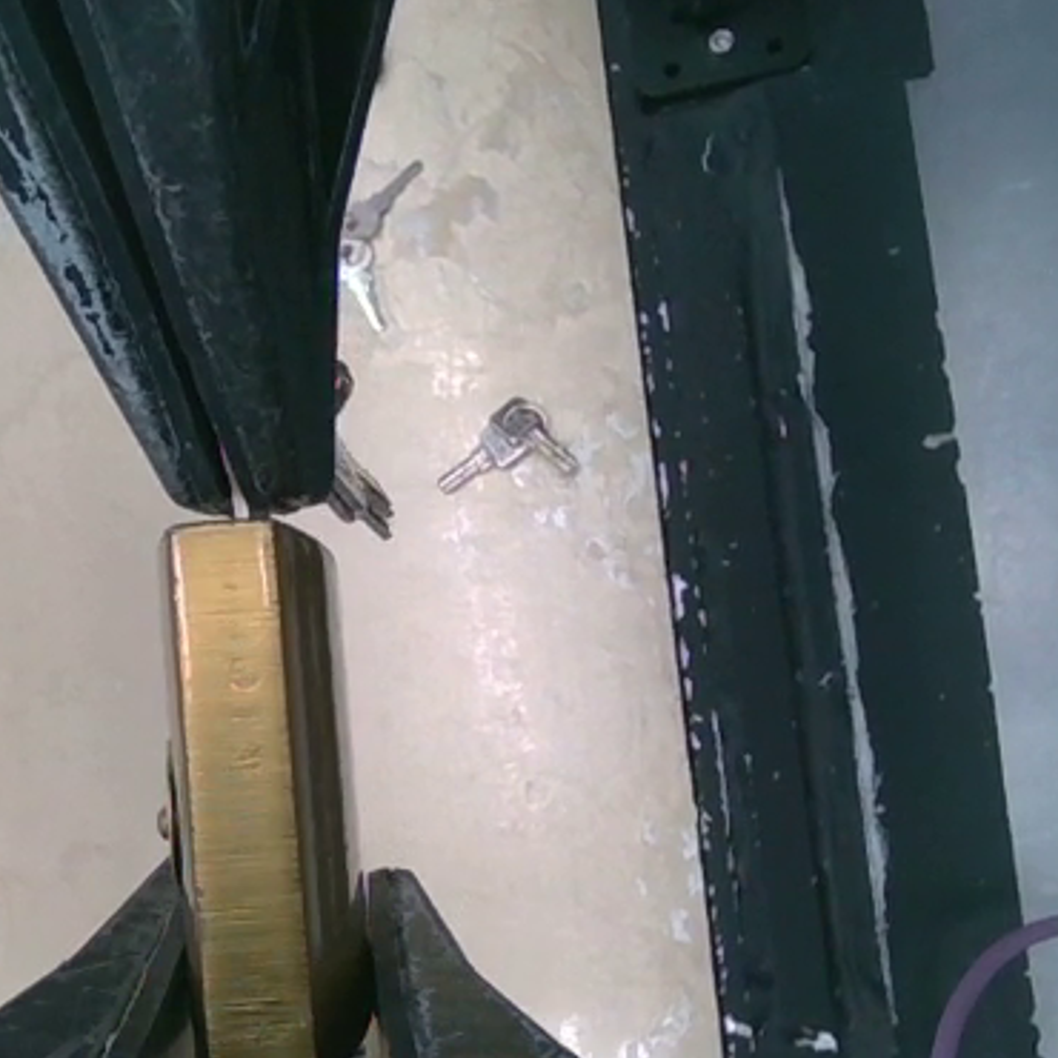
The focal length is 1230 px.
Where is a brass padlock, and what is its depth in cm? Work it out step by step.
Position in the image: (261, 733)
Edge pixels: (176, 817), (344, 800)
Apparent size = √((344 - 176)² + (817 - 800)²) = 169 px
True size ≈ 1.3 cm
Depth = focal length × true size / apparent size = 1230 × 1.3 / 169 = 9.5 cm
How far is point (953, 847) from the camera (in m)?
0.451
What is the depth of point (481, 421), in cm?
51.8
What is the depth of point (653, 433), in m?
0.497
